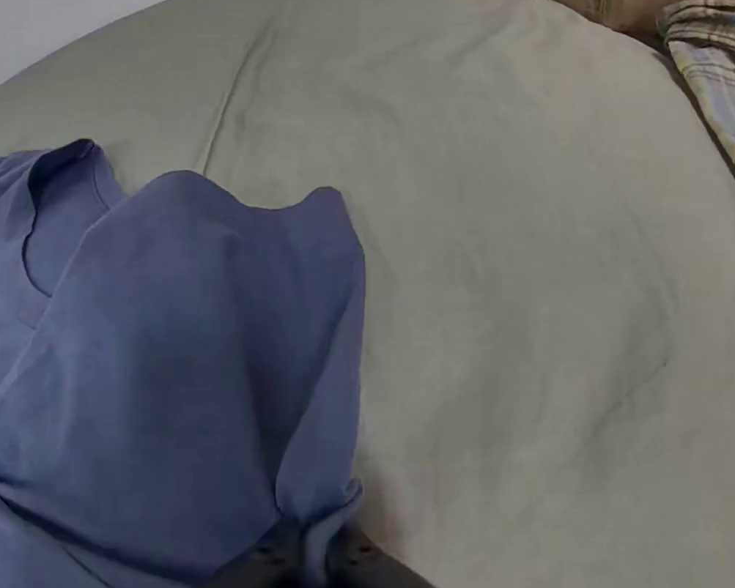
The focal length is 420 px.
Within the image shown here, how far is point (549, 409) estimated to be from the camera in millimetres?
125

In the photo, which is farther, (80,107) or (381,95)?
(80,107)

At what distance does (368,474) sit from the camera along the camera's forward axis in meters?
0.117

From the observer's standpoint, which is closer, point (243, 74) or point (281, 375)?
point (281, 375)

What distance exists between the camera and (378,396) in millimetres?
132

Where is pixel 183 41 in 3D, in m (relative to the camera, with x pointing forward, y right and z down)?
(0.396, -0.197, -0.300)

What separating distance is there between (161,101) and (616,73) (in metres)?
0.366

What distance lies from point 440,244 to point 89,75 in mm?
510

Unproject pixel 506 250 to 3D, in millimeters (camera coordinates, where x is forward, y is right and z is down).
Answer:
(166, 57, -19)

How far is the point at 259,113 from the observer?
249mm

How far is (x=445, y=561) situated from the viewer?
0.100 m

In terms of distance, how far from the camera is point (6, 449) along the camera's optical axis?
4.81 inches

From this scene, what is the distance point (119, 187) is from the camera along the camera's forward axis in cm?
21.6

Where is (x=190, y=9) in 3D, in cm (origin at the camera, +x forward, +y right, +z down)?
(51.8, -25.2, -45.5)

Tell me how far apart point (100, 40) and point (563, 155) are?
746 mm

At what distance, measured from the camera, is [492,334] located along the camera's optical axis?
143mm

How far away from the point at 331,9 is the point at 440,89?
0.238m

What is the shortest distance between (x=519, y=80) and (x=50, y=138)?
0.398 metres

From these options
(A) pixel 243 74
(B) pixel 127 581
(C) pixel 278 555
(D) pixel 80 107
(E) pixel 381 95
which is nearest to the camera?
(C) pixel 278 555

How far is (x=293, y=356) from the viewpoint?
15.1cm

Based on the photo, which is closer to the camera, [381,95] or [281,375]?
[281,375]

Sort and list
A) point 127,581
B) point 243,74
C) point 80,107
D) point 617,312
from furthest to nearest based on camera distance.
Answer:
point 80,107, point 243,74, point 617,312, point 127,581

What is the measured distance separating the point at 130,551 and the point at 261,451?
6.4cm
